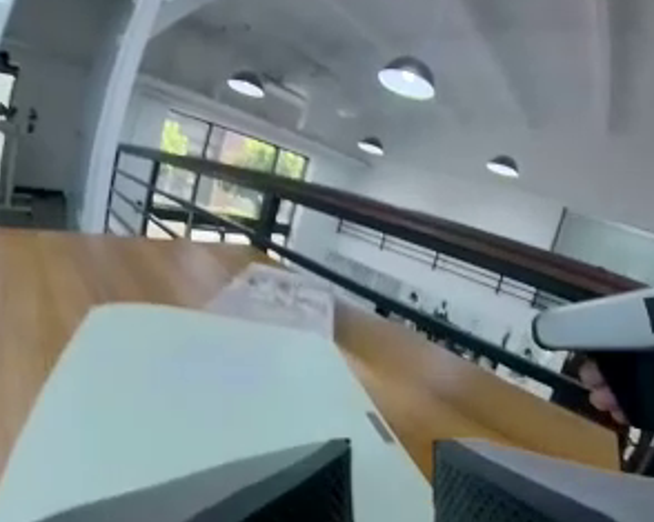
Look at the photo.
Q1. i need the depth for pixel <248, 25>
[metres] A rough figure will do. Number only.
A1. 4.5

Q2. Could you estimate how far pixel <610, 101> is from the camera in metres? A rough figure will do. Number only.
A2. 3.3

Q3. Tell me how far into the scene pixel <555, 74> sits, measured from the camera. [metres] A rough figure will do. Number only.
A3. 3.4

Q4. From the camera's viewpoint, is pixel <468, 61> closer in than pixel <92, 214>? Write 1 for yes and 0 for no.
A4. 0

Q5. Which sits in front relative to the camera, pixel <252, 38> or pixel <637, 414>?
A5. pixel <637, 414>

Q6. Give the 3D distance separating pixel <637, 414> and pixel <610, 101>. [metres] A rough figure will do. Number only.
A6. 5.3

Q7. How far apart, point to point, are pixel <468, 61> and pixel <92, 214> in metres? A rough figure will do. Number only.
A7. 4.7

